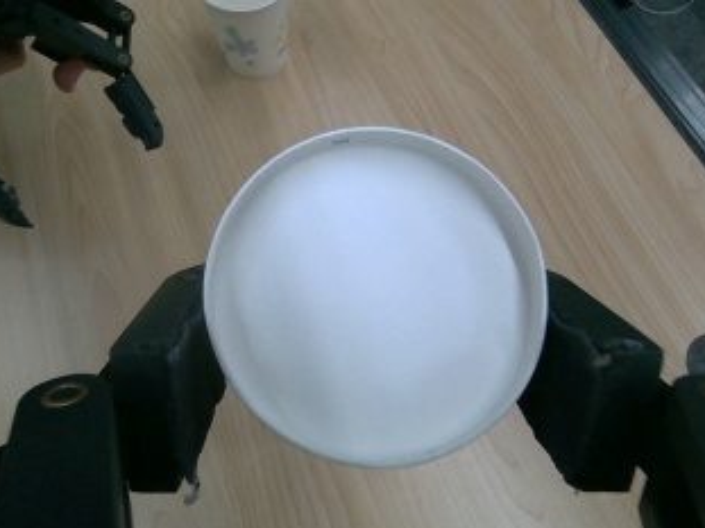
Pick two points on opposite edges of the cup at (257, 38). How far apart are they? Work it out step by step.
True size ≈ 5.6 cm
Edge pixels: (216, 38), (286, 38)
Size in the image = 286 − 216 = 70 px
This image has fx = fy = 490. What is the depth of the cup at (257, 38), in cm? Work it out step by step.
Depth = focal length × true size ÷ size in the image = 490 × 5.6 ÷ 70 = 39.2 cm
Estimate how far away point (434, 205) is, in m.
0.077
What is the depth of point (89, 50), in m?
0.253
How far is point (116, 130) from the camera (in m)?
0.410
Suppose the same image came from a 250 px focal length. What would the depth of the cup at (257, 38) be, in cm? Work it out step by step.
Depth = focal length × true size ÷ size in the image = 250 × 5.6 ÷ 70 = 20.0 cm
